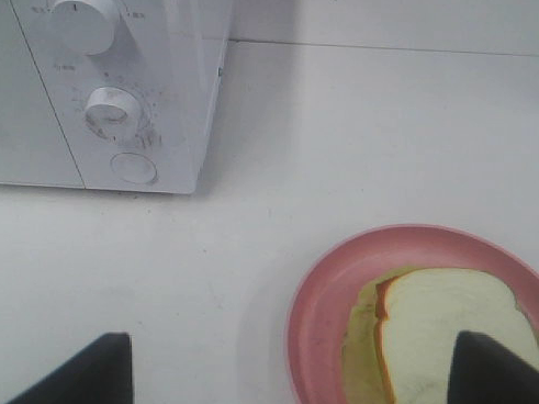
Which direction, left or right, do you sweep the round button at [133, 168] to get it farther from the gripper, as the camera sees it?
left

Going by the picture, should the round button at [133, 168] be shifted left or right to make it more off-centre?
left

